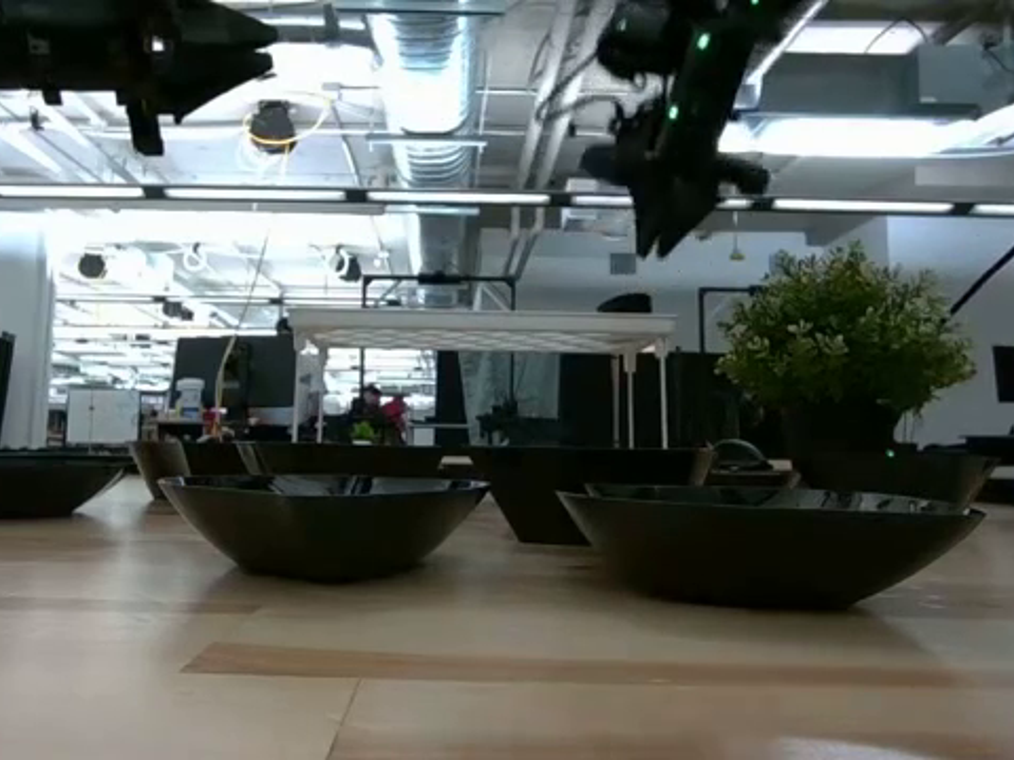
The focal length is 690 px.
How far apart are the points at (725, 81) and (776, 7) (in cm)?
7.6
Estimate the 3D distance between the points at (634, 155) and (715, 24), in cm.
11.8
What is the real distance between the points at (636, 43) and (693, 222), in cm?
16.9
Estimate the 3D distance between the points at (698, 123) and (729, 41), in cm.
6.5
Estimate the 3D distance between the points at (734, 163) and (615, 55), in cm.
14.9
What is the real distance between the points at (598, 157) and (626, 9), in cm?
14.8
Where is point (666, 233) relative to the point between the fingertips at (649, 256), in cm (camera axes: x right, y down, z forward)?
1.5, -2.2, -0.7
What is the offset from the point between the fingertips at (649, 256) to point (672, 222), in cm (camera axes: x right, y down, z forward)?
1.9, -3.0, -1.3
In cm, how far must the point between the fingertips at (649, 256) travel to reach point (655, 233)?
3.9
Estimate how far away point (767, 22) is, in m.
0.550
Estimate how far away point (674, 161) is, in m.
0.610
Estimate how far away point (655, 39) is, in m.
0.598
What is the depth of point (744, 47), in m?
0.565
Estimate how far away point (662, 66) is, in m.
0.625
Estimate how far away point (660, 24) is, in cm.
59.7
